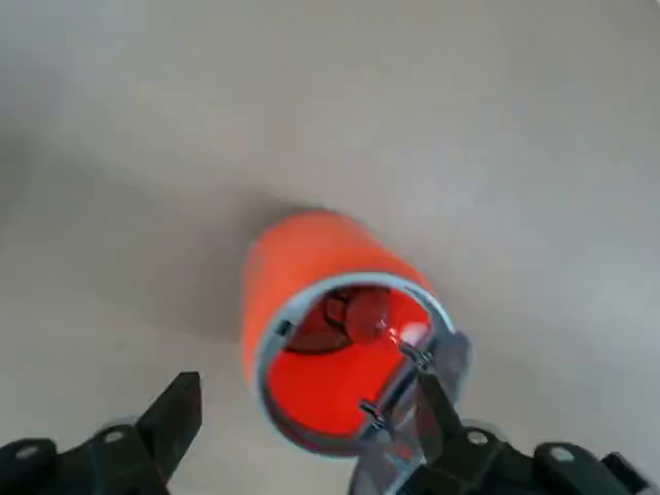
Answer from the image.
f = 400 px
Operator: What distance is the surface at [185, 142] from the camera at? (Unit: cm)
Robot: 43.1 centimeters or so.
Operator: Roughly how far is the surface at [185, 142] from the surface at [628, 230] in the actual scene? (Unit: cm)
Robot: Around 60.5 centimeters.
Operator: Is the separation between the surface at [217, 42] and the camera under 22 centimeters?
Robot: No.
